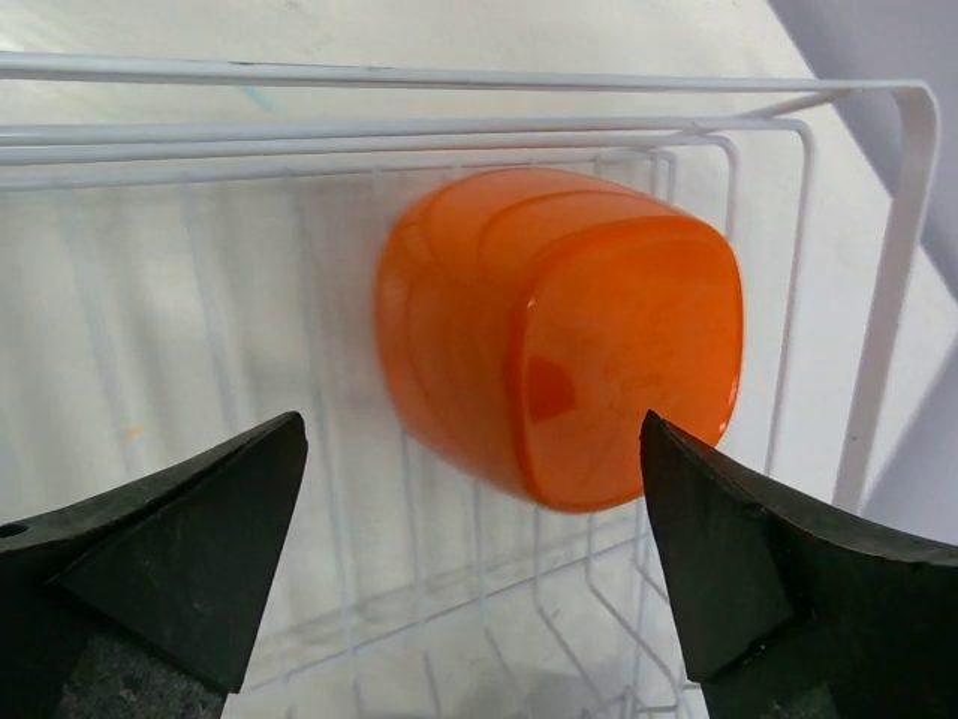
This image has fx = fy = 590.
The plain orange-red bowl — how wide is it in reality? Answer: 130 mm
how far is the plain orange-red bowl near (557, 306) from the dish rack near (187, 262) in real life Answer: 125 mm
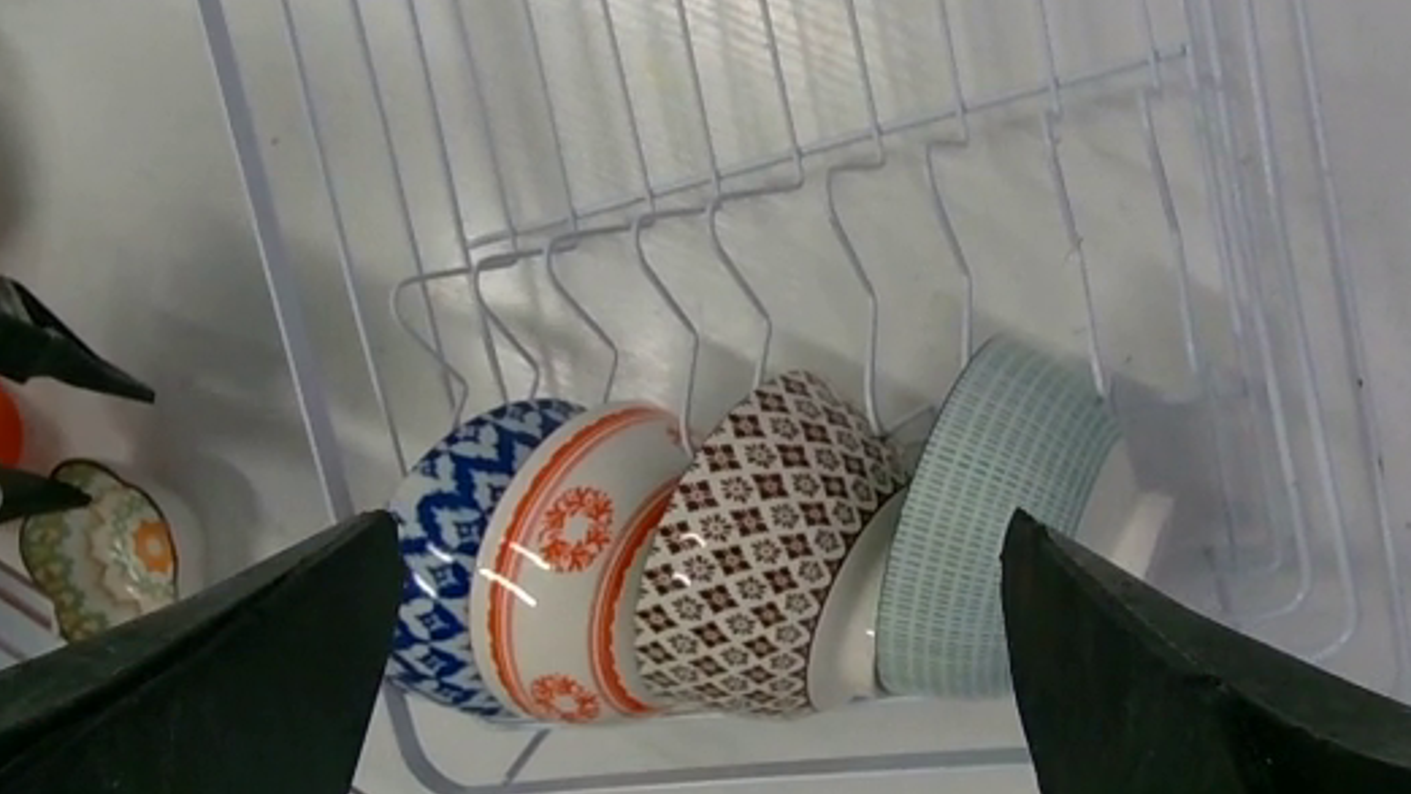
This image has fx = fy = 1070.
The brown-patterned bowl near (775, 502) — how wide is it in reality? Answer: 52 mm
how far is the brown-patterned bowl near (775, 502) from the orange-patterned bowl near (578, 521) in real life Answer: 62 mm
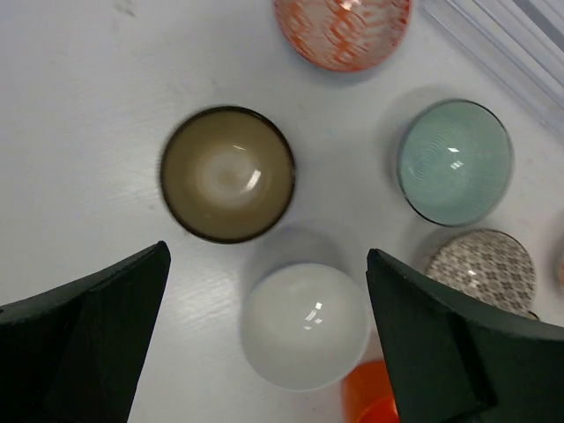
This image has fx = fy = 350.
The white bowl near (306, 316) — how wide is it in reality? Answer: 116 mm
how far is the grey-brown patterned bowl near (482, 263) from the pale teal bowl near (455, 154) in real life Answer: 114 mm
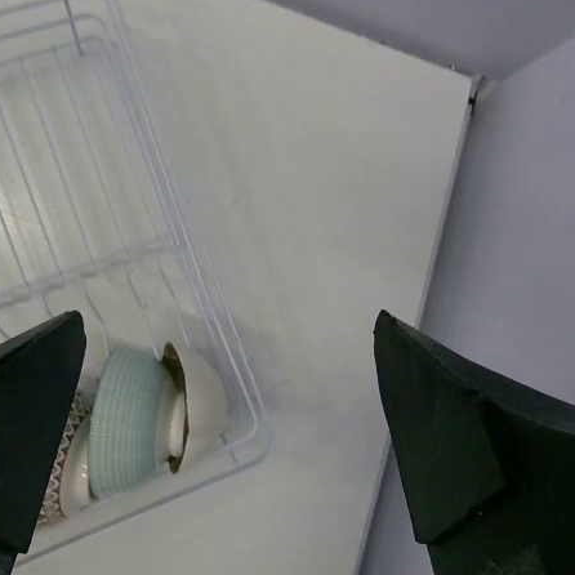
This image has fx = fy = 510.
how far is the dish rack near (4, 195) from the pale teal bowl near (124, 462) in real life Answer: 265 mm
